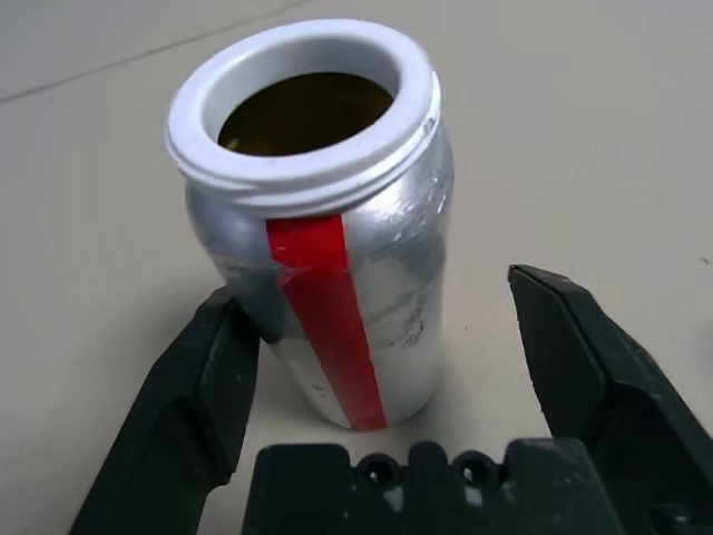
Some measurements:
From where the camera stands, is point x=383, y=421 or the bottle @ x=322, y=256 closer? bottle @ x=322, y=256
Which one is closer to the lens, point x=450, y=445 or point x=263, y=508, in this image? point x=263, y=508
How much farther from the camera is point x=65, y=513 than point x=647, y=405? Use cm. 8.2
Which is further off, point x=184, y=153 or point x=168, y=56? point x=168, y=56
